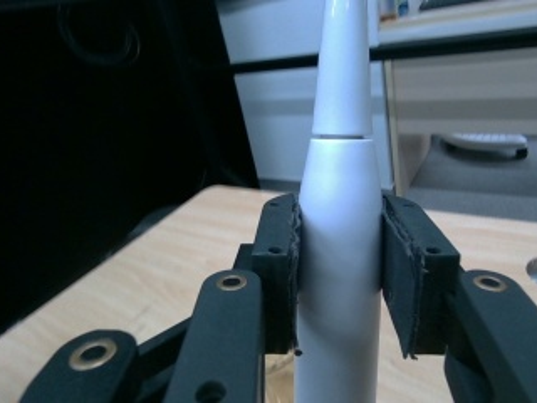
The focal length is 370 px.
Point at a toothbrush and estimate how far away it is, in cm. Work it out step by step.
Position in the image: (338, 252)
Opposite edges: (299, 200), (381, 202)
Apparent size = √((381 - 299)² + (202 - 200)²) = 82 px
Actual size ≈ 2.3 cm
Depth = focal length × actual size / apparent size = 370 × 2.3 / 82 = 10.4 cm
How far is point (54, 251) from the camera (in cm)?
117.4
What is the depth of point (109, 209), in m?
1.330
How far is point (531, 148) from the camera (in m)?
1.702
